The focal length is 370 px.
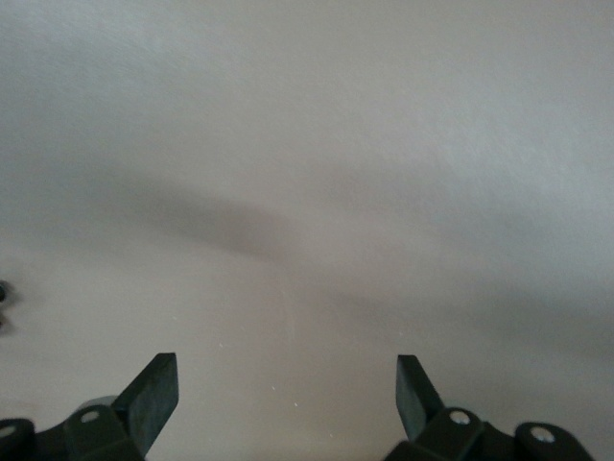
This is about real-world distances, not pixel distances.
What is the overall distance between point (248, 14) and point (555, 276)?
29.6cm

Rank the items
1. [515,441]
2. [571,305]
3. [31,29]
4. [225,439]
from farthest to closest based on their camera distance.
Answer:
[225,439] > [571,305] > [31,29] > [515,441]

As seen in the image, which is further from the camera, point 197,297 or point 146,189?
point 197,297

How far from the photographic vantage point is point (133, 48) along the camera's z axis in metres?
0.23

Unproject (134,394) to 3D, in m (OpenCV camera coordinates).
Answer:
(-0.056, 0.051, 0.117)

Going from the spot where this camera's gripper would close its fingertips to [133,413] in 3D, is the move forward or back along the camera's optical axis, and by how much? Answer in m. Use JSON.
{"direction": "back", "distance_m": 0.049}

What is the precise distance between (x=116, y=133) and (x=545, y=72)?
28.9 centimetres

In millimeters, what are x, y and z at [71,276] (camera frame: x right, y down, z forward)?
(-179, 31, 277)

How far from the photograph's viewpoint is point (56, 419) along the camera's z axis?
0.32 metres

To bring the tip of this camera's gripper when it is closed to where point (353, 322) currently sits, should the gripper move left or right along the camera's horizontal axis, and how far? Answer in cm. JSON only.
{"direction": "right", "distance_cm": 4.5}

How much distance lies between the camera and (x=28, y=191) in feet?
0.84

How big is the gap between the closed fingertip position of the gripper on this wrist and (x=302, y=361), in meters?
0.15

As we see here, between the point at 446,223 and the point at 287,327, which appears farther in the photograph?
the point at 287,327

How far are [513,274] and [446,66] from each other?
0.17 metres

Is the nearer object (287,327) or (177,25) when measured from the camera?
(177,25)

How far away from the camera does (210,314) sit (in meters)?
0.29

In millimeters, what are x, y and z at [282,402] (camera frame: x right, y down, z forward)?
(-24, 145, 320)

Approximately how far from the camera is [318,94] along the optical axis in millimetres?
245

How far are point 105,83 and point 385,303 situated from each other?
25.1 centimetres

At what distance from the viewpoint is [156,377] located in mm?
130

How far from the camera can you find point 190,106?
0.24 meters

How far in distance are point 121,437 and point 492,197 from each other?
26.7 centimetres

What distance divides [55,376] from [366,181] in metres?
0.30

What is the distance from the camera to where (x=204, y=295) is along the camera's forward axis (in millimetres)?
286

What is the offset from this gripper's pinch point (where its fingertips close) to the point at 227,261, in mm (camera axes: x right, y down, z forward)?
(-51, -42, 114)

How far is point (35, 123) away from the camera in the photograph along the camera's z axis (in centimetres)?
24.3

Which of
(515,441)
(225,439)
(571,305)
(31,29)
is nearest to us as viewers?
(515,441)
